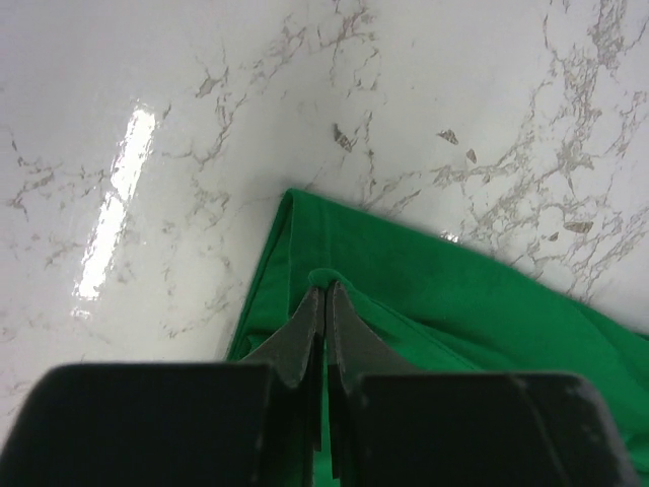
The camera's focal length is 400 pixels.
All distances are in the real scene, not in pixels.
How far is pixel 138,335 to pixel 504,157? 23.2 centimetres.
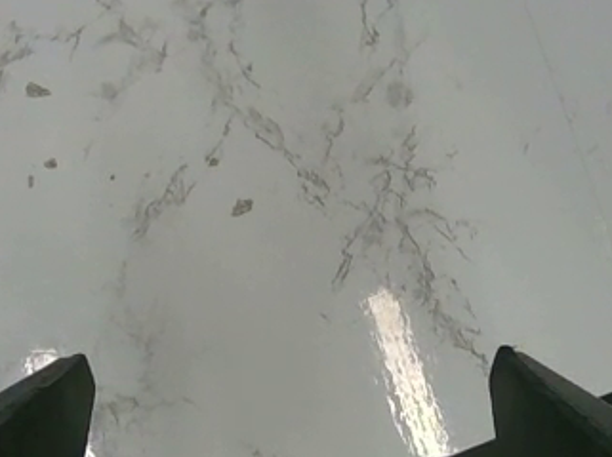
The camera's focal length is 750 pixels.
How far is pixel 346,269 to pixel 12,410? 24.4 centimetres.
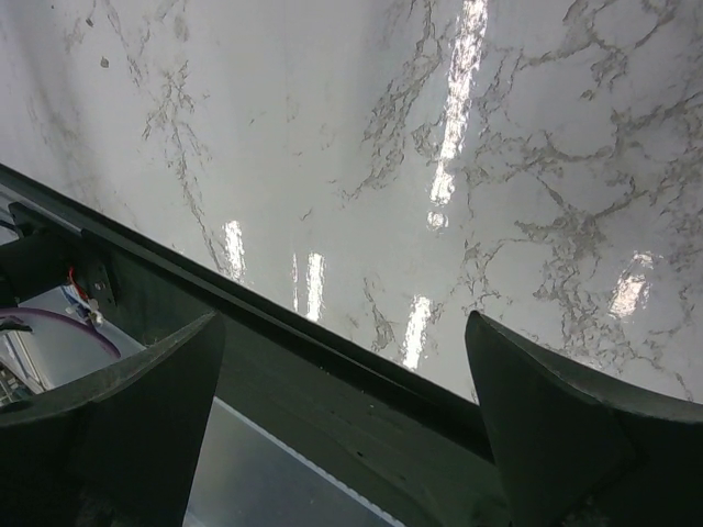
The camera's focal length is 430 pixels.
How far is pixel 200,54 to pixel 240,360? 23.5 centimetres.
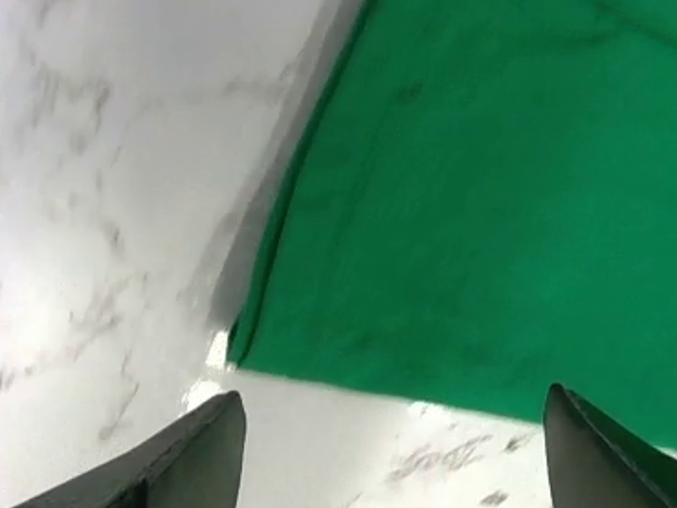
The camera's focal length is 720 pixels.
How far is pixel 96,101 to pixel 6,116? 1.9 centimetres.
